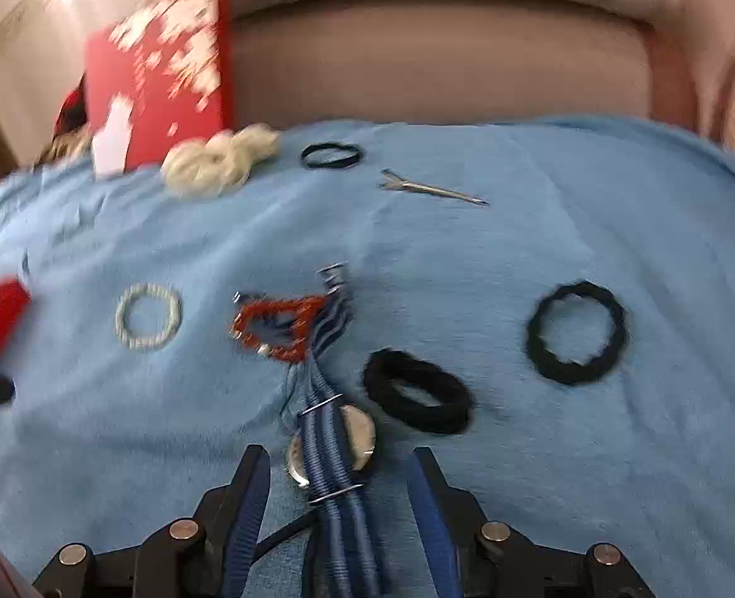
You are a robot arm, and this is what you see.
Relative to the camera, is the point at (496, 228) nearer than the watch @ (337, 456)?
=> Nope.
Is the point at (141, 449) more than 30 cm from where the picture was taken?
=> Nope.
